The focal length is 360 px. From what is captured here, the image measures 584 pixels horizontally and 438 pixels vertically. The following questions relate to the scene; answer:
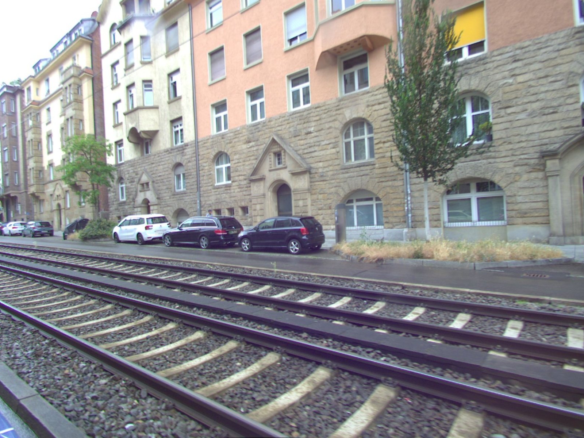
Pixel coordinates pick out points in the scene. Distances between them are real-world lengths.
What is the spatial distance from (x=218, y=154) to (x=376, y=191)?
1091 centimetres

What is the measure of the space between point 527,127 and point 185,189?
19365 millimetres

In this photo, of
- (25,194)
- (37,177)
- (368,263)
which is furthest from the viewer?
(25,194)

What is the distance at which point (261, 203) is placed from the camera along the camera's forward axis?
2043 centimetres

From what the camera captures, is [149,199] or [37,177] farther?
[37,177]

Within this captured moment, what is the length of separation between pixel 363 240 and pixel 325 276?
5.92 metres

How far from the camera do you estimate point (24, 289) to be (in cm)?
836

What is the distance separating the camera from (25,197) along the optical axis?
150ft

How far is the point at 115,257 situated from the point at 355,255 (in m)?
9.22

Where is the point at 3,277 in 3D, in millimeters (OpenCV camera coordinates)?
(-8742, 1714, 10433)

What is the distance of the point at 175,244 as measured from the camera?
1778cm

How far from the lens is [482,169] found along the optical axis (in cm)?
1411

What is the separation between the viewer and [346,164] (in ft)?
58.1

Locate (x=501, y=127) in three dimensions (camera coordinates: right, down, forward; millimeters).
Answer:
(7505, -3211, 13719)

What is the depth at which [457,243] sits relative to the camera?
1213cm

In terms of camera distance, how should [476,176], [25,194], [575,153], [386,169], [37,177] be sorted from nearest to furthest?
[575,153], [476,176], [386,169], [37,177], [25,194]

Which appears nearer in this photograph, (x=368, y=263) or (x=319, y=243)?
(x=368, y=263)

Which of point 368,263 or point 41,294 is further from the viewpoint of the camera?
point 368,263

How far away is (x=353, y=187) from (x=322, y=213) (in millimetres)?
2053

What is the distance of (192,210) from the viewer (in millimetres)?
24434

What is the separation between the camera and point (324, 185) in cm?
1822

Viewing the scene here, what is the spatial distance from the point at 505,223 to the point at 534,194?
1434mm

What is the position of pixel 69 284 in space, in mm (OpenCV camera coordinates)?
(-5557, 1593, 8700)
